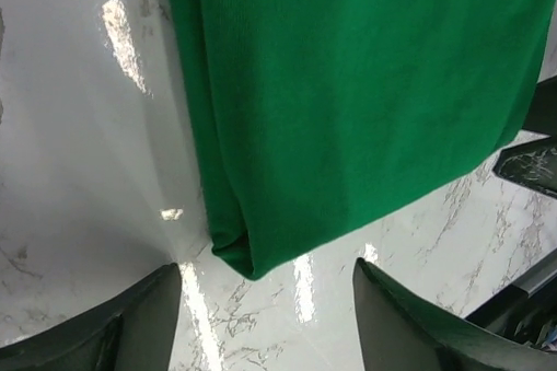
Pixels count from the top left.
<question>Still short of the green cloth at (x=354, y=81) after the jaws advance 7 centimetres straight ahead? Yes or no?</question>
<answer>no</answer>
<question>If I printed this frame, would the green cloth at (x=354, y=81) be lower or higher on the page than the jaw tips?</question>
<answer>higher</answer>
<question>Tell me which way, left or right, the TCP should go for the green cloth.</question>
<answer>right</answer>
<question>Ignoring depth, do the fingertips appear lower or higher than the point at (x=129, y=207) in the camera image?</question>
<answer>lower</answer>
